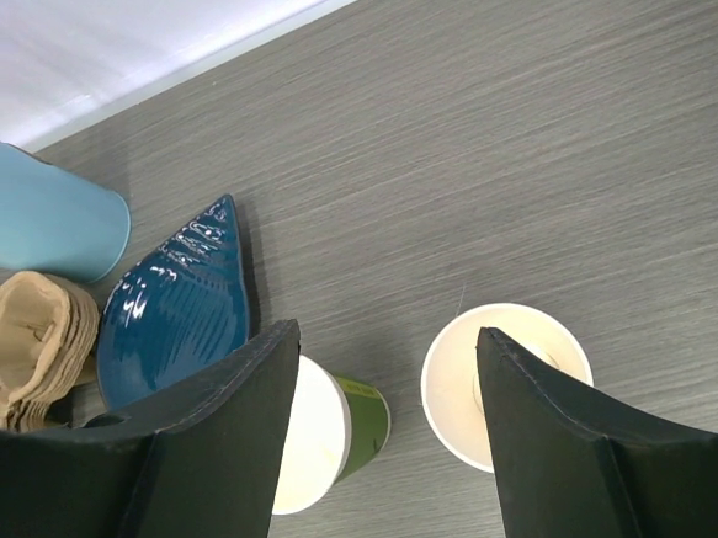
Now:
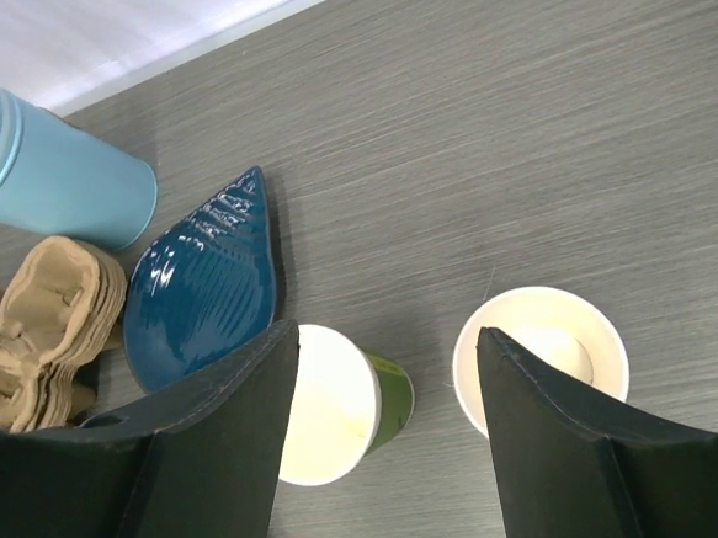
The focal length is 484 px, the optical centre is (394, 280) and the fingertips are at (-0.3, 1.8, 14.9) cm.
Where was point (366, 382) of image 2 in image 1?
[335, 407]
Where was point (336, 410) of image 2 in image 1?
[306, 436]
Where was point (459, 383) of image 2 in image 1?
[430, 404]
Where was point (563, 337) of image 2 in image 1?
[536, 349]
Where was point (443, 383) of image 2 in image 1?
[419, 403]
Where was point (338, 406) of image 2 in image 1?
[307, 433]
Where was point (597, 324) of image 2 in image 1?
[563, 339]
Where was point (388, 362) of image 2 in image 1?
[362, 385]
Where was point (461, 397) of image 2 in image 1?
[431, 418]
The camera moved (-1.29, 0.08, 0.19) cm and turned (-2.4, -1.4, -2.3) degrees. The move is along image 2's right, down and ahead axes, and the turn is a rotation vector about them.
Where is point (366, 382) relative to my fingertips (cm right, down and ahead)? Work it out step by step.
Match in image 1: (335, 407)
Lens distortion: small
Without the rotation = (335, 407) rotated by (2.4, 1.4, 2.3) degrees = (343, 383)
Shift in x = 343 - 366 = -23 px
Pixels from centre = 343 - 394 = -51 px
Depth = (focal length · move right - pixels from centre · move ahead) / shift = (484 · (-1.29) - (-51) · 0.19) / (-23) = (-624.36 - (-9.69)) / (-23) = -614.67 / (-23) = 26.7 cm
Right of the camera = (x - centre x) · depth / focal length = (366 - 394) · 26.7 / 484 = -1.5 cm
Down from the camera = (y - centre y) · depth / focal length = (382 - 280) · 26.7 / 484 = 5.6 cm
From the fingertips = (right, down, depth) - fingertips = (-1.5, 5.6, 26.7) - (-0.3, 1.8, 14.9) = (-1.2, 3.8, 11.8) cm
Between the fingers? no
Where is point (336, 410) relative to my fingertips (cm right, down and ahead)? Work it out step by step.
Match in image 1: (306, 436)
Lens distortion: small
Without the rotation = (306, 436) rotated by (2.4, 1.4, 2.3) degrees = (313, 410)
Shift in x = 313 - 336 = -23 px
Pixels from centre = 313 - 394 = -81 px
Depth = (focal length · move right - pixels from centre · move ahead) / shift = (484 · (-1.29) - (-81) · 0.19) / (-23) = (-624.36 - (-15.39)) / (-23) = -608.97 / (-23) = 26.5 cm
Right of the camera = (x - centre x) · depth / focal length = (336 - 394) · 26.5 / 484 = -3.2 cm
Down from the camera = (y - centre y) · depth / focal length = (410 - 280) · 26.5 / 484 = 7.1 cm
From the fingertips = (right, down, depth) - fingertips = (-3.2, 7.1, 26.5) - (-0.3, 1.8, 14.9) = (-2.9, 5.3, 11.6) cm
Between the fingers? no
